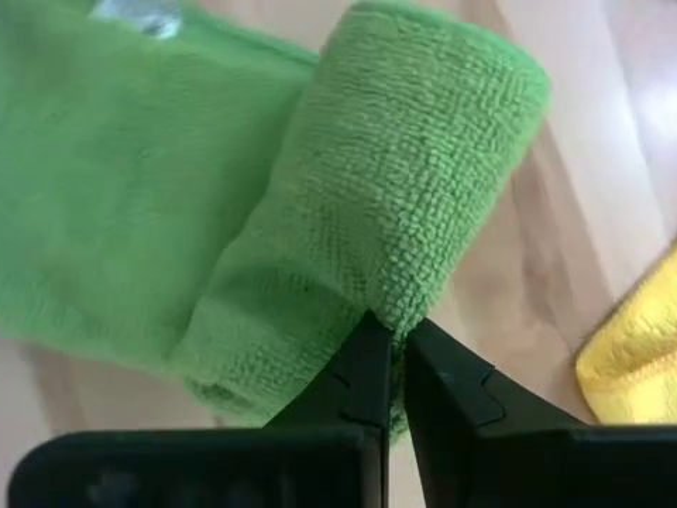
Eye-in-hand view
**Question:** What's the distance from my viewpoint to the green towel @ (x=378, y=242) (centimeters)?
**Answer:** 9.5 cm

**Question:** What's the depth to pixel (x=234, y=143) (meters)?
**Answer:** 0.137 m

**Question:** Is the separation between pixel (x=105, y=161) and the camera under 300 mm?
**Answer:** yes

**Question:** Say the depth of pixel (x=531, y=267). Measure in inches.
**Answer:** 6.3 in

